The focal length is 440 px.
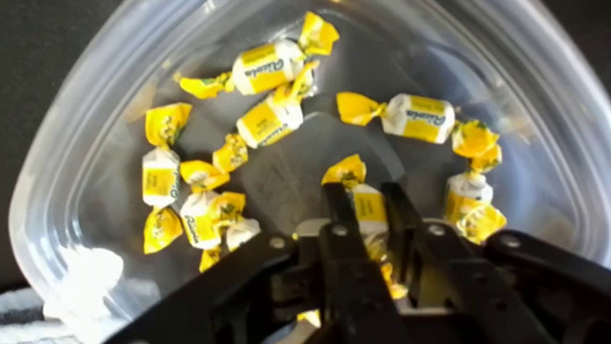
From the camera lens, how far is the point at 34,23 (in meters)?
0.168

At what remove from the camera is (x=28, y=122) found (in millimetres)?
182

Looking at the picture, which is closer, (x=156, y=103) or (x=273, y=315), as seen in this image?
(x=273, y=315)

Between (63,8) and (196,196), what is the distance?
3.45 inches

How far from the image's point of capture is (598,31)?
16.4 centimetres

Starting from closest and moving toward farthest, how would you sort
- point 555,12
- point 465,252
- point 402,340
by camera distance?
1. point 402,340
2. point 465,252
3. point 555,12

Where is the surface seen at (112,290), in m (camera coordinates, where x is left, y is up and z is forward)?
(0.086, -0.052, 0.192)

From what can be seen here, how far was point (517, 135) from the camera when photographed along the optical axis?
0.168 m

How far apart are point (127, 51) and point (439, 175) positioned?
0.128 meters

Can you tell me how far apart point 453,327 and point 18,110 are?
183mm

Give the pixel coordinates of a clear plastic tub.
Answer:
[48, 154]

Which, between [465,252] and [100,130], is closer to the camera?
[465,252]

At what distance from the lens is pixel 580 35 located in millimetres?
164

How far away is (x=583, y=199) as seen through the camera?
0.551 ft

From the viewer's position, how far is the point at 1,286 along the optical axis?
214 mm

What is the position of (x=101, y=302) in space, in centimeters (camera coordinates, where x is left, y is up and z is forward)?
(8.9, -5.7, 19.0)

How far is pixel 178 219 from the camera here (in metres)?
0.189
